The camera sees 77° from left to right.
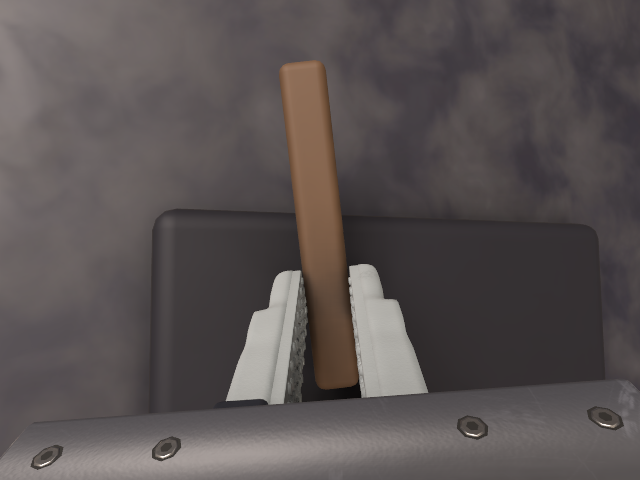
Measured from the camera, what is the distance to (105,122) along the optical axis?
183 millimetres

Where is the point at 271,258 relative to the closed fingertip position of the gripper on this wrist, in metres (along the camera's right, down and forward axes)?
(-0.025, -0.012, 0.019)

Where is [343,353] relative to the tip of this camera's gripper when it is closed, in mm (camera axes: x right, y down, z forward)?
(6, 25, -1)

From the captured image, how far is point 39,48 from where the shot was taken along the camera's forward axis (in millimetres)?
177

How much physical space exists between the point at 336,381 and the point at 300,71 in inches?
4.77

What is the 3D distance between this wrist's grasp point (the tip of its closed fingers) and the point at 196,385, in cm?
6.8

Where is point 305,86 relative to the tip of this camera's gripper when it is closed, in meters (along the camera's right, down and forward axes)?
(-0.008, -0.077, -0.012)

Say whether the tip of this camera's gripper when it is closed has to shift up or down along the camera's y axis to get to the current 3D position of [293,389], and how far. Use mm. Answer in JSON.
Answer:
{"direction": "down", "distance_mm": 20}

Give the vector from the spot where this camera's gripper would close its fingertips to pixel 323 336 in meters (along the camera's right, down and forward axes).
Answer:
(-0.002, 0.018, -0.002)

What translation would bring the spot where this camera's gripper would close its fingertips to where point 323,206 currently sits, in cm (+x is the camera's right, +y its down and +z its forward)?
(-0.2, -3.3, -0.7)

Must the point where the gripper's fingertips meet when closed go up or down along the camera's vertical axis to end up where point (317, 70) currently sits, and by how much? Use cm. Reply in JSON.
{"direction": "up", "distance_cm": 8.3}

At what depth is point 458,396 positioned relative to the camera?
7.1 cm

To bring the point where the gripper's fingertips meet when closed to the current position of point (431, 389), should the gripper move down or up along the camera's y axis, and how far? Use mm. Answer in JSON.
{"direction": "down", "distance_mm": 55}

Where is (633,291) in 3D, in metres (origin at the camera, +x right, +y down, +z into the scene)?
(0.221, 0.036, 0.285)

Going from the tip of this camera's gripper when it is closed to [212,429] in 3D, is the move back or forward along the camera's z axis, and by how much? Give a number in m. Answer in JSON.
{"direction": "back", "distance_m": 0.092}

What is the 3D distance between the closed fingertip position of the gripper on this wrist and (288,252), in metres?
0.031

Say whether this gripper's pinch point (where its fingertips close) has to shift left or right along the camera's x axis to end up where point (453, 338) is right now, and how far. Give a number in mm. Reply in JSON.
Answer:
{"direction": "right", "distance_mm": 66}

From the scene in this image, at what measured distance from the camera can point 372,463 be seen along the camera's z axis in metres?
0.061
